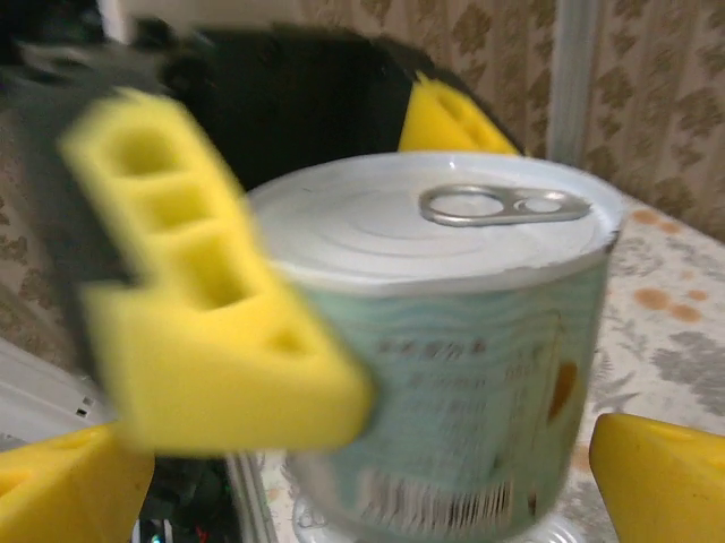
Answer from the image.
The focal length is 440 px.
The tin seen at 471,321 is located 5 centimeters from the end effector's fingertips.
